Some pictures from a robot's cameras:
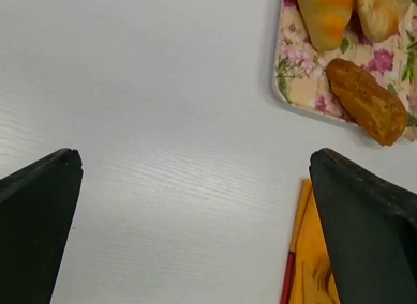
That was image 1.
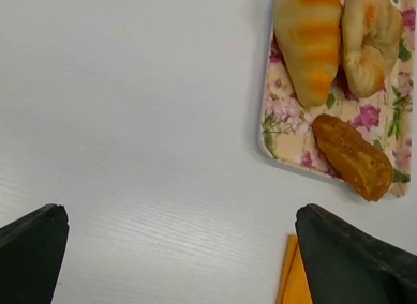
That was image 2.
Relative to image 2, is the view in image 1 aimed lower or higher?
lower
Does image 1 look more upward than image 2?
no
